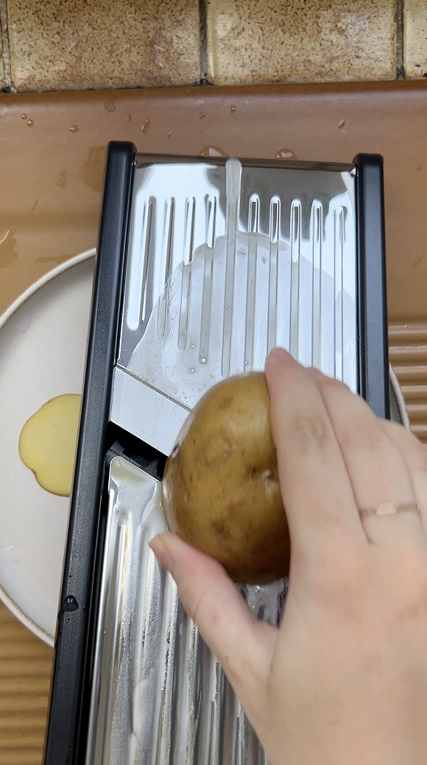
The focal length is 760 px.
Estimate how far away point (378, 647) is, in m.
0.237
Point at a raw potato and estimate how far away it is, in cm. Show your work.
Pixel: (230, 482)
Endpoints: (219, 382), (241, 581)
Span in the image = √((241 − 219)² + (581 − 382)²) = 200 px
Real span ≈ 7.8 cm
Distance = focal length × real span ÷ span in the image = 760 × 7.8 ÷ 200 = 29.6 cm
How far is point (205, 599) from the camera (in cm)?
27.7
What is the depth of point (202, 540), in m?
0.302
